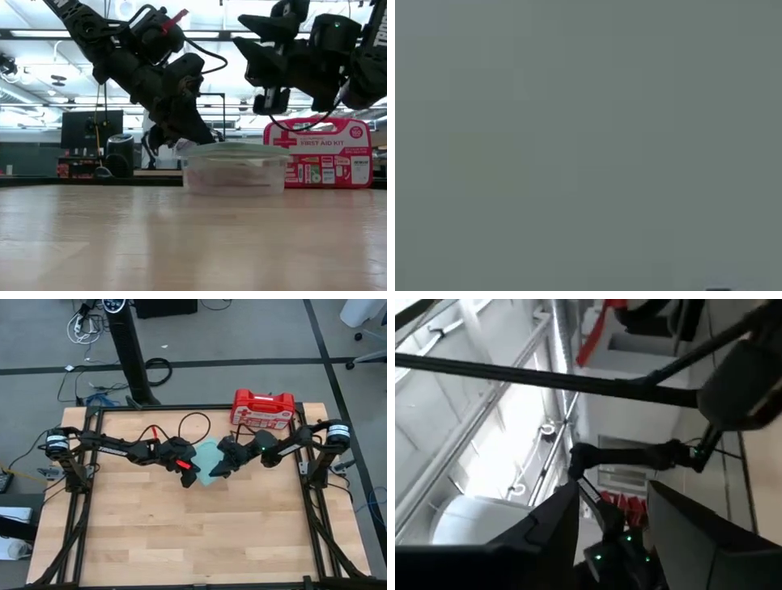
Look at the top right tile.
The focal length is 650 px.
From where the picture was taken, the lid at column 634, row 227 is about 0.184 meters away.
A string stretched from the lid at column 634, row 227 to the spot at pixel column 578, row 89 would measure 0.046 meters.
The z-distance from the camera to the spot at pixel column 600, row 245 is 0.179 meters.
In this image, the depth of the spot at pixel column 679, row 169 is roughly 0.197 meters.
